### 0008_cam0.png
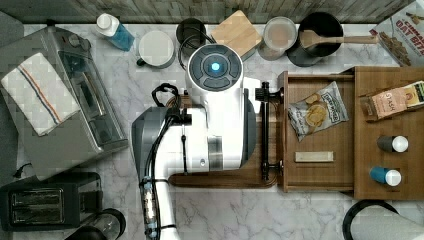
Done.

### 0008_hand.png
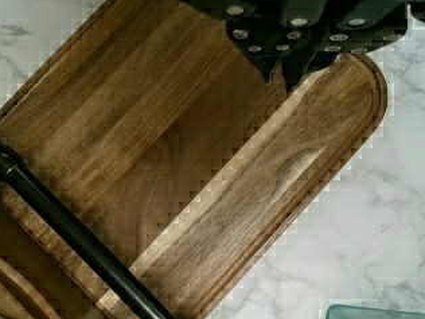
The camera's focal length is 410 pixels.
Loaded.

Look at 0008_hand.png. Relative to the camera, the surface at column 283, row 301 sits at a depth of 43.4 cm.
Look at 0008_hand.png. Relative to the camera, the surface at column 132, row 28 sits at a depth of 46.0 cm.
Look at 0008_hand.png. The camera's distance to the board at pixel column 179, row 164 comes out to 44.2 cm.
